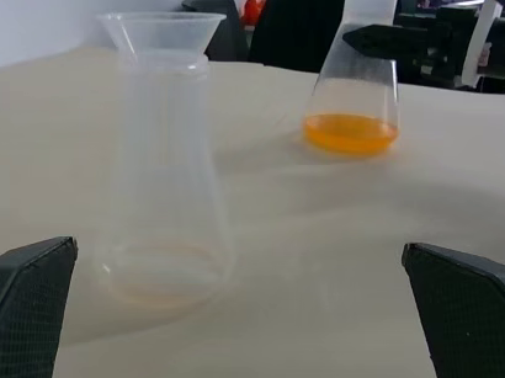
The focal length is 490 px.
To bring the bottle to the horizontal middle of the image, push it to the left.
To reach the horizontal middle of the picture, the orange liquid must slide left.
